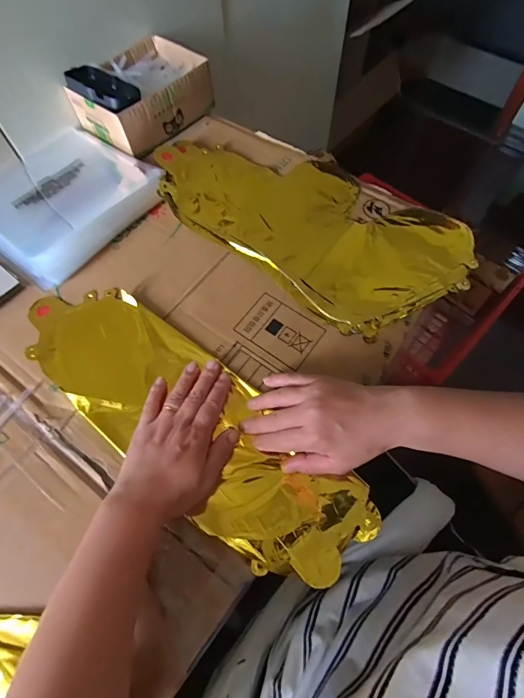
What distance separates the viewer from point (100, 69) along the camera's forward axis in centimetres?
55.2

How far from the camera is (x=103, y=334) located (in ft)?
1.41

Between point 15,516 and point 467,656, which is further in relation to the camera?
point 15,516

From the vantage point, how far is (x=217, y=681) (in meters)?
0.43

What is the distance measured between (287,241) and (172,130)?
0.28m

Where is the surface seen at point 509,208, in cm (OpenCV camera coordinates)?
(113.8, -64.7, 168.8)

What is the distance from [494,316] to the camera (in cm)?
78.3

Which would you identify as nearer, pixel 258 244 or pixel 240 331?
pixel 240 331

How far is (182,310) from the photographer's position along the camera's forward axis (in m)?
0.45

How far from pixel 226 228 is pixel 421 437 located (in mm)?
354

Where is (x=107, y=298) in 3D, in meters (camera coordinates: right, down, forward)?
(-0.194, -0.064, 0.460)

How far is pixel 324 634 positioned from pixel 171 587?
0.17m

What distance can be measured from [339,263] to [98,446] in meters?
0.36

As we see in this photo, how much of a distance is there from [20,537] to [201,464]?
0.594ft

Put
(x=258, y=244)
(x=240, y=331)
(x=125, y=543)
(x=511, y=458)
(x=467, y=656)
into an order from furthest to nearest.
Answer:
(x=258, y=244) → (x=240, y=331) → (x=511, y=458) → (x=125, y=543) → (x=467, y=656)

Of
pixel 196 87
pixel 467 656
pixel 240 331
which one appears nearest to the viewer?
pixel 467 656

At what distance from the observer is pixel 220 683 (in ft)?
1.40

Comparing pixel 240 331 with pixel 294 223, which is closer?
pixel 240 331

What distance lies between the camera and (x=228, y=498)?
0.36 m

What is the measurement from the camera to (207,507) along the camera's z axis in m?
0.35

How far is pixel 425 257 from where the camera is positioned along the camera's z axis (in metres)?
0.48

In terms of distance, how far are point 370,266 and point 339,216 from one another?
0.312 feet

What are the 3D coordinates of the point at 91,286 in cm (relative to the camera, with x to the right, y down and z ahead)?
(-22.0, -8.1, 47.3)
